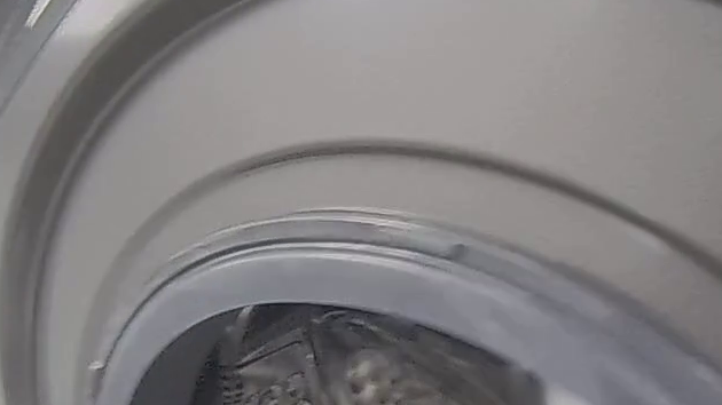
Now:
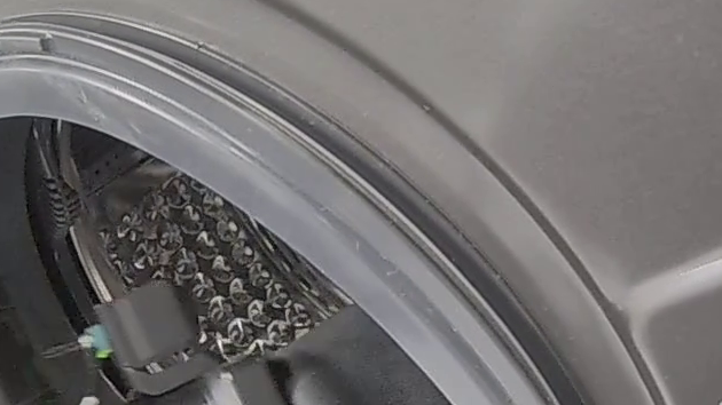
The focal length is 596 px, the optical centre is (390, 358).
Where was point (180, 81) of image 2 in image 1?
[614, 322]
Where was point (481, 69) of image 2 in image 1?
out of view
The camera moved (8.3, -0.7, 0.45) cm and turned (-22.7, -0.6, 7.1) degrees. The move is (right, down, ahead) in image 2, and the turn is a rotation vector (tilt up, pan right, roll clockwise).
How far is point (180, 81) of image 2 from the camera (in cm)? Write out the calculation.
Match in image 1: (614, 322)
Lens distortion: too large to triangulate
Depth ≈ 10.2 cm
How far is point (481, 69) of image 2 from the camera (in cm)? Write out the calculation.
Match in image 1: out of view, so can't triangulate
Depth ≈ 7.7 cm
